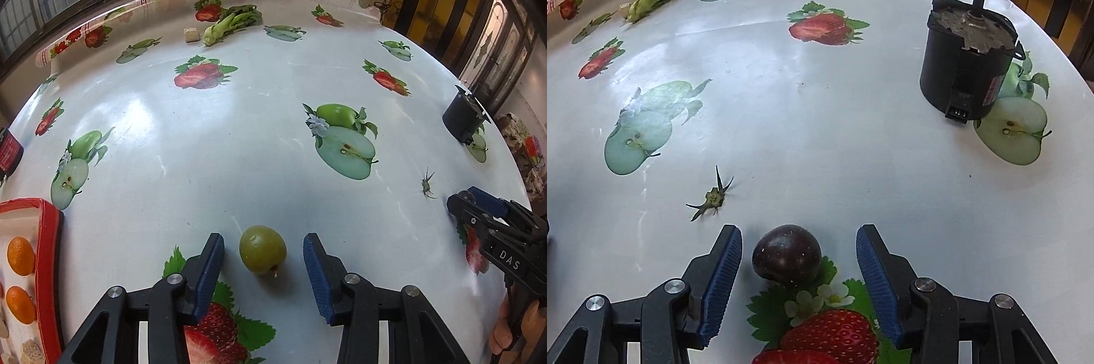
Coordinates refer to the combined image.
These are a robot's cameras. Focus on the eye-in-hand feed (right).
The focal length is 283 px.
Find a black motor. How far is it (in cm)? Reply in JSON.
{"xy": [966, 62], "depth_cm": 12.8}
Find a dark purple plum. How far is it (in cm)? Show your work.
Position in the image: (786, 255)
Edges: (756, 243), (820, 265)
Apparent size = sqrt((820 - 756)**2 + (265 - 243)**2) = 68 px
Real size ~ 2.7 cm
Depth = focal length * real size / apparent size = 283 * 2.7 / 68 = 11.2 cm
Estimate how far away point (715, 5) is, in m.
0.296
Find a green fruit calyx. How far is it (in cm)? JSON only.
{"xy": [712, 197], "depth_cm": 14.7}
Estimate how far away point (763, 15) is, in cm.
26.2
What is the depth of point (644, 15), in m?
0.322
